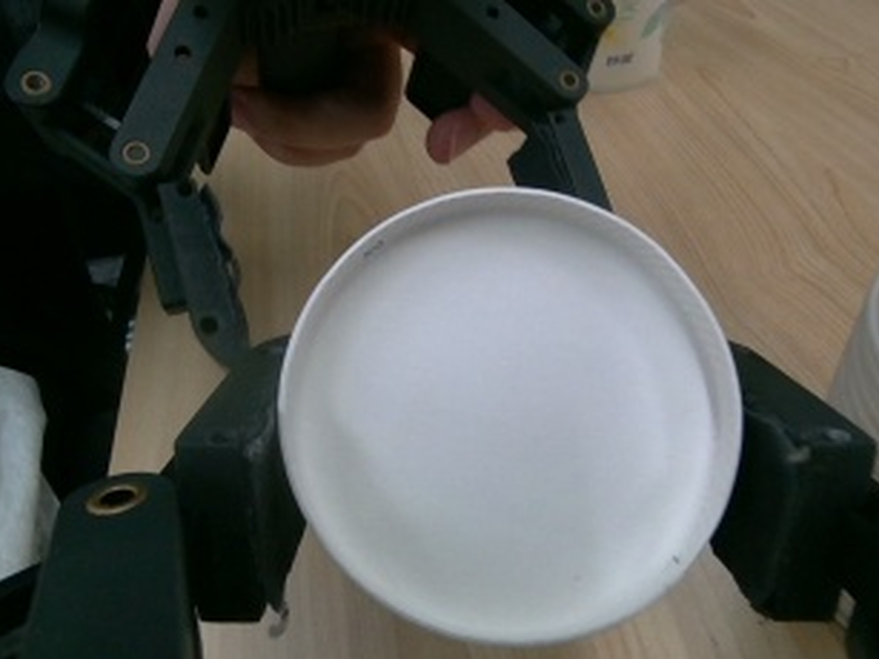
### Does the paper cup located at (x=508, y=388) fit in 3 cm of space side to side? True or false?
false

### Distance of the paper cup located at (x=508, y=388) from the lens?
about 7.7 cm

